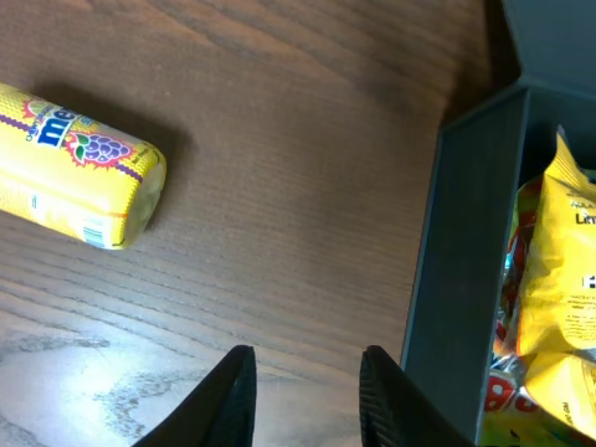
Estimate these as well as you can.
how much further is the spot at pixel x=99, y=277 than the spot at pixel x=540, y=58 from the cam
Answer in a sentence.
In this image, the spot at pixel x=99, y=277 is behind the spot at pixel x=540, y=58 by roughly 0.048 meters.

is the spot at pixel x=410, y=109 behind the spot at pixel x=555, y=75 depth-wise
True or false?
True.

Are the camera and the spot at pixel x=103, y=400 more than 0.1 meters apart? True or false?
True.

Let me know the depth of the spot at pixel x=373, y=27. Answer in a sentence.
The distance from the camera to the spot at pixel x=373, y=27 is 0.257 meters.

